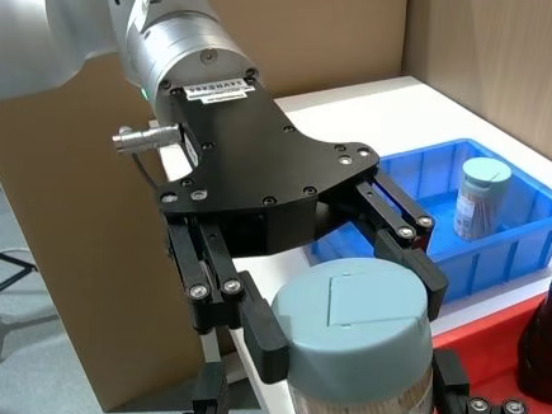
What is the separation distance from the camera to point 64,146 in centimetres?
75.8

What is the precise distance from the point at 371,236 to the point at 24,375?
4.177 ft

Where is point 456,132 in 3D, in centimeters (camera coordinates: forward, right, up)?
(75.2, 27.8, 11.5)

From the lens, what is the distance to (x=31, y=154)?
748 mm

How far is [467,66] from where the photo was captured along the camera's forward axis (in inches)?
31.07

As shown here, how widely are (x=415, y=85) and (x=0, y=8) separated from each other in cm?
74.1

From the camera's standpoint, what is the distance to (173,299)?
1.00 metres

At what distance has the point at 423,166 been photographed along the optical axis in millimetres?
576

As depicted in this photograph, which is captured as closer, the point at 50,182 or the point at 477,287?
the point at 477,287

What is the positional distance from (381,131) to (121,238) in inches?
18.70

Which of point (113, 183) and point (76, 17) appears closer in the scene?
point (76, 17)

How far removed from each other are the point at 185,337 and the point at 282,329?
0.98 metres

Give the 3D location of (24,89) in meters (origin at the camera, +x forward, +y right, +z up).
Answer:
(0.331, -0.159, 0.075)

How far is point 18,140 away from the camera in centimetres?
73.2

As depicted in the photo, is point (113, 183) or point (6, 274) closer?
point (113, 183)

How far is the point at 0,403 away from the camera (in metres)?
1.17

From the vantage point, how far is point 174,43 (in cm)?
24.4
